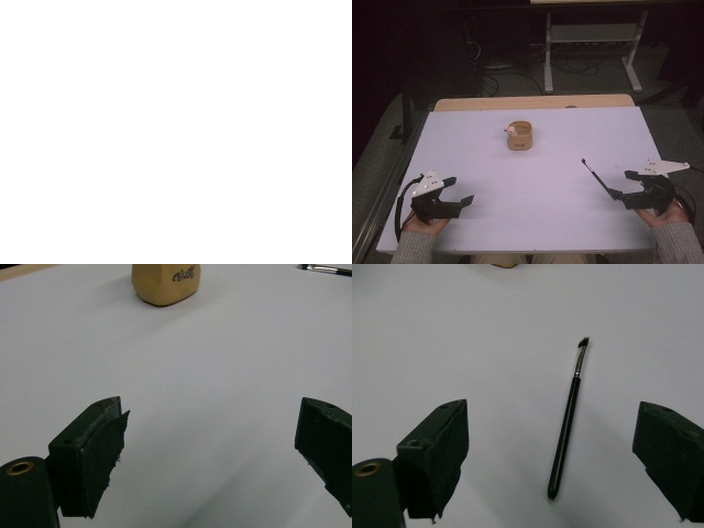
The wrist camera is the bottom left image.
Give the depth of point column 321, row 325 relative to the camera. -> About 26.2 cm.
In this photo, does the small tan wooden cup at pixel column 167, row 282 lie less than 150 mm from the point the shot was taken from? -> No.
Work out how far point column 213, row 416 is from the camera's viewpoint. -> About 19.1 cm.
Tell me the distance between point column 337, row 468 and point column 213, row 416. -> About 11.8 cm.
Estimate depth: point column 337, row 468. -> About 7.5 cm.
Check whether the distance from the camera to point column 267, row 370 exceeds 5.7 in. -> Yes.
